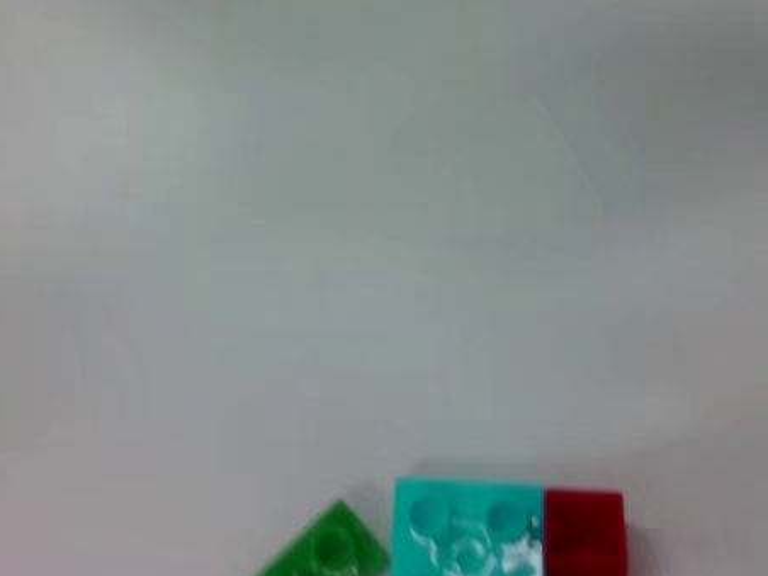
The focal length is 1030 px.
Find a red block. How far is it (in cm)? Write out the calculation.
Pixel: (587, 534)
Endpoints: (546, 535), (627, 535)
Apparent size = 627 − 546 = 81 px
Physical size ≈ 1.6 cm
Depth = focal length × physical size / apparent size = 1030 × 1.6 / 81 = 20.3 cm
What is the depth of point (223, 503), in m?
0.232
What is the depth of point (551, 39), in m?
0.276
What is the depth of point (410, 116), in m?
0.274
